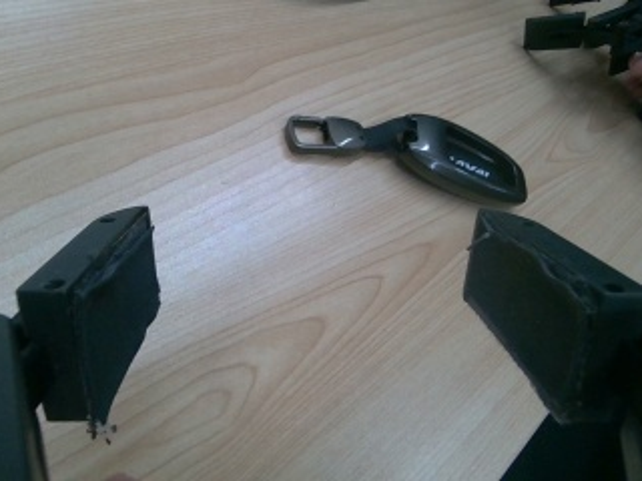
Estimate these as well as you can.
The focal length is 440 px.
Can you tell how far pixel [313, 31] is from the camera? Roughly is fine. -> 26cm.
Can you tell how far pixel [269, 277] is from the camera? Roughly is fine. -> 19cm.
Can you tell how far pixel [233, 291] is from the camera? Roughly is fine. -> 18cm.
Can you tell how far pixel [322, 205] is from the camera? Roughly is fine. -> 21cm.
Can you tell how far pixel [155, 137] is from the camera? Roughly is fine. -> 19cm.
Can you tell how far pixel [356, 195] is from the camera? Roughly is fine. -> 22cm.
For this image, determine the depth of pixel [426, 163]. Roughly is fine. -> 23cm.
